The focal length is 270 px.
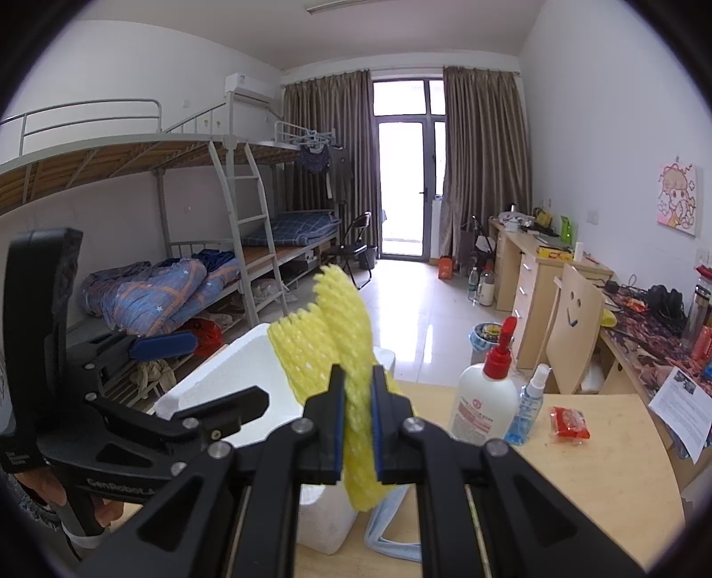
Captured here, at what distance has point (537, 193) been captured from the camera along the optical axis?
7.779 feet

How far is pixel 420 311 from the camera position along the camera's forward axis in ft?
7.53

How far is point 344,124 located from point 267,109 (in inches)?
43.68

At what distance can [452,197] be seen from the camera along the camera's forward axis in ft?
9.72

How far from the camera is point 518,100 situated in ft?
7.11

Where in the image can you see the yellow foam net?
(329,347)

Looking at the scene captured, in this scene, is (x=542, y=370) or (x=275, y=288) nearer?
(x=542, y=370)

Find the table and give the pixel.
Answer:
[600,479]

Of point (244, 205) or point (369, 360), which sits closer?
point (369, 360)

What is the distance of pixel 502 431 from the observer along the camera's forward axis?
23.5cm

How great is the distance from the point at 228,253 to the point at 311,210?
193.6 cm

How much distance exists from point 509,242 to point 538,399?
6.807 ft

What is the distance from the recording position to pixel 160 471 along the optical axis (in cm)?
6.8

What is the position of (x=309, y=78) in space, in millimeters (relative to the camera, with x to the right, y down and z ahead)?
(-653, -3133, 2813)

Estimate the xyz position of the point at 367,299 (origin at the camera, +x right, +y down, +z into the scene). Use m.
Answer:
(0.099, -0.034, 2.552)

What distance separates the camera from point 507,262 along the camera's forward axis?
6.650 ft

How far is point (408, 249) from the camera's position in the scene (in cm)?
361.7

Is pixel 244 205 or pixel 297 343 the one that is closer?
pixel 297 343

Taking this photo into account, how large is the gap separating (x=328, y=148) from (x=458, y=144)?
1.55 metres
